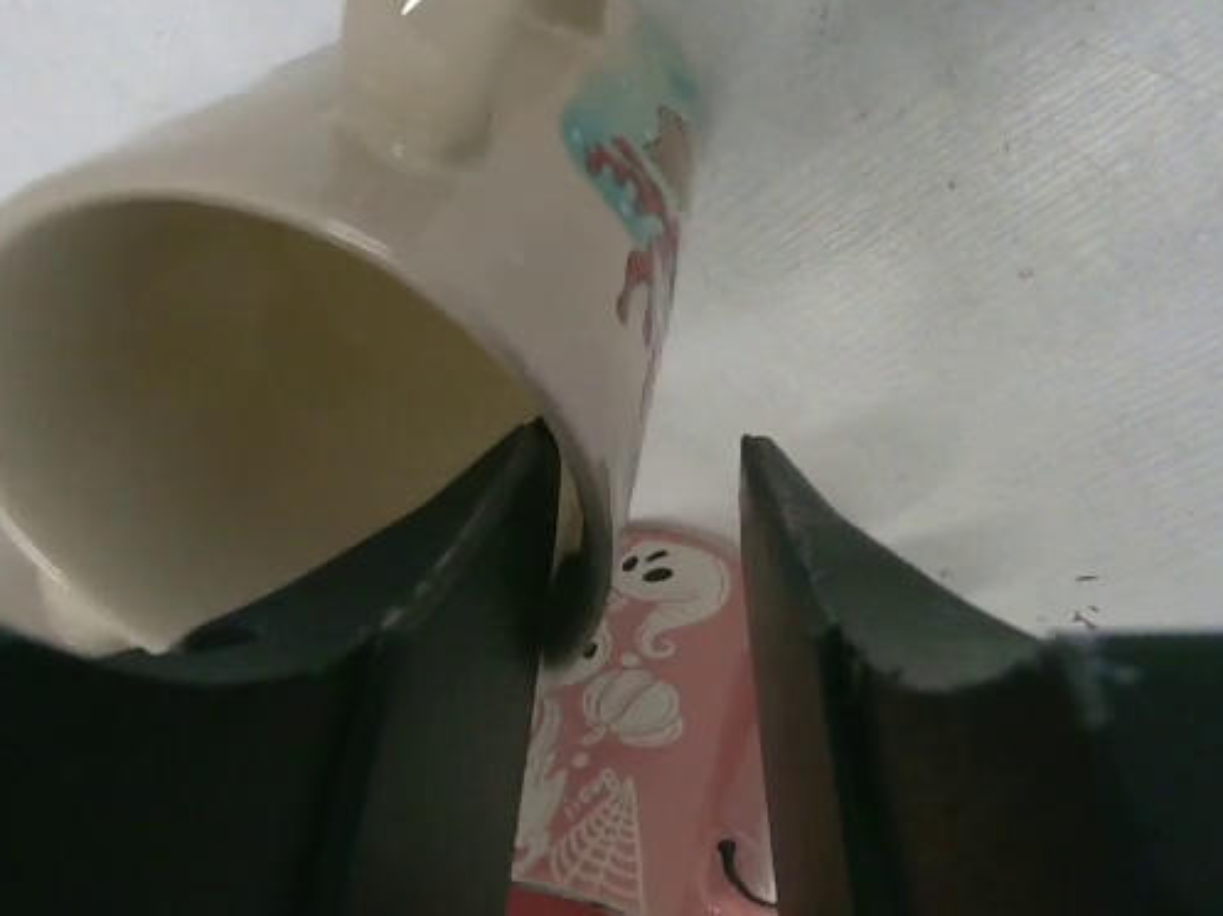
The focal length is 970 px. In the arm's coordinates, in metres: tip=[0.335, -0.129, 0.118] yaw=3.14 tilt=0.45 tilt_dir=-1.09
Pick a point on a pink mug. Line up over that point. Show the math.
Pink mug: pixel (641, 821)
Spot straight below the gripper: (756, 215)
Error right in the picture ≈ -0.006 m
Error up in the picture ≈ -0.106 m
Picture right, in the arm's axes = (cos(yaw), sin(yaw)) = (cos(3.14), sin(3.14)) = (-1.000, 0.002)
Picture up, in the arm's axes = (-sin(yaw), cos(yaw)) = (-0.002, -1.000)
Move = error right × picture right + error up × picture up = -0.006 × (-1.000, 0.002) + (-0.106) × (-0.002, -1.000) = (0.006, 0.106) m
Target = tip + move = (0.335, -0.129) + (0.006, 0.106) = (0.341, -0.023) m
Length of the move = √(0.006² + 0.106²) = 0.106 m
Lined up before moving (within 0.02 m)? 0.106 ≥ 0.02, so no
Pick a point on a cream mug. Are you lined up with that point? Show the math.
Cream mug: pixel (225, 343)
Spot straight below the gripper: (756, 215)
Error right in the picture ≈ -0.077 m
Error up in the picture ≈ 0.006 m (measured in the arm's xy plane; from this camera angle, the point appears below the landing spot)
Picture right, in the arm's axes = (cos(yaw), sin(yaw)) = (cos(3.14), sin(3.14)) = (-1.000, 0.002)
Picture up, in the arm's axes = (-sin(yaw), cos(yaw)) = (-0.002, -1.000)
Move = error right × picture right + error up × picture up = -0.077 × (-1.000, 0.002) + 0.006 × (-0.002, -1.000) = (0.077, -0.006) m
Target = tip + move = (0.335, -0.129) + (0.077, -0.006) = (0.412, -0.135) m
Length of the move = √(0.077² + (-0.006)²) = 0.077 m
Lined up (within 0.02 m)? 0.077 ≥ 0.02, so no
